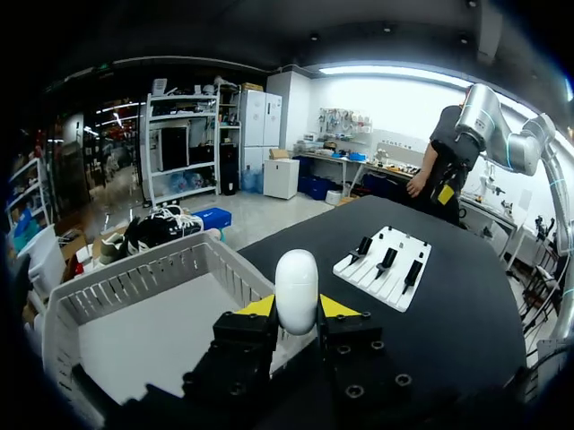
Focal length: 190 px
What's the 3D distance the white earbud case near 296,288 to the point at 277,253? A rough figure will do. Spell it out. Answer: twenty-nine centimetres
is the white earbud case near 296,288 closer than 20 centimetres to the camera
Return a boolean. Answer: true
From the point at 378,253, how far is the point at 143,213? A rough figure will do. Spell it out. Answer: two hundred ninety-five centimetres
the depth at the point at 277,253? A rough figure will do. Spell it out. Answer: thirty-nine centimetres
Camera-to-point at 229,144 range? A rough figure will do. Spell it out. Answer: two hundred eighty-seven centimetres
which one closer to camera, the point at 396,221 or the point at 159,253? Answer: the point at 159,253
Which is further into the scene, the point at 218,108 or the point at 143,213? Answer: the point at 218,108
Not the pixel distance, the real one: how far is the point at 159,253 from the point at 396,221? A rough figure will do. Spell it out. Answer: sixty-eight centimetres
